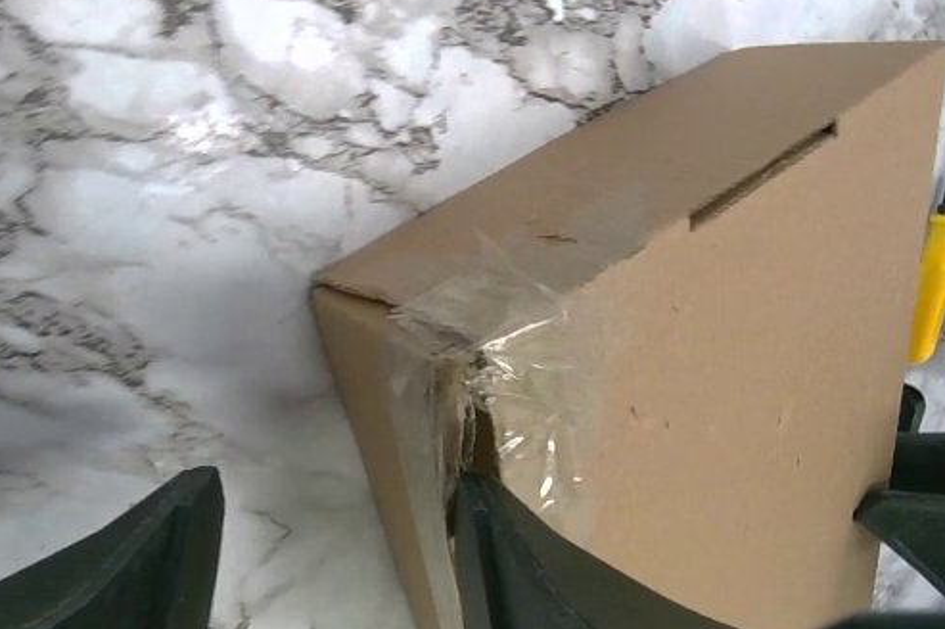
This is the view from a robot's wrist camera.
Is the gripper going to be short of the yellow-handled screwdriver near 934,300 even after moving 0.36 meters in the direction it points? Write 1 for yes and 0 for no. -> 0
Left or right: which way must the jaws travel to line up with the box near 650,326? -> right
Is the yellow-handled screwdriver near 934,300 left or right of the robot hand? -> right
